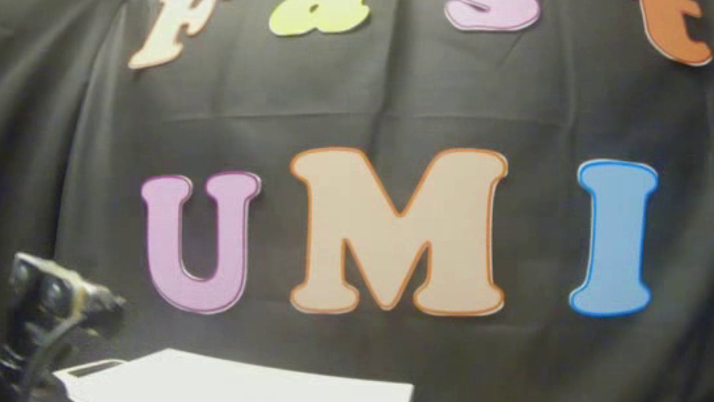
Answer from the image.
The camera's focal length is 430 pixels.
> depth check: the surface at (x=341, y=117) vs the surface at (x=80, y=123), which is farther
the surface at (x=80, y=123)
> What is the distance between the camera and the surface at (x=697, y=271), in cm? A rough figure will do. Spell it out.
fifty-nine centimetres
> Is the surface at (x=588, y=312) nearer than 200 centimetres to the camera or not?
yes
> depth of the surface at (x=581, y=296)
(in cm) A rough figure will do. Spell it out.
sixty-four centimetres
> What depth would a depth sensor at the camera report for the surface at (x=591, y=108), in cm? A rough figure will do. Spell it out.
sixty-nine centimetres
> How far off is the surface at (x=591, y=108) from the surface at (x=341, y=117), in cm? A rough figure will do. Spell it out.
forty-seven centimetres
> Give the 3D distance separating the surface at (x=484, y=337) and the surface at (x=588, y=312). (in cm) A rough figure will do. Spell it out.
twenty centimetres
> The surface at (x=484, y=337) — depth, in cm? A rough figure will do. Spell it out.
sixty-six centimetres
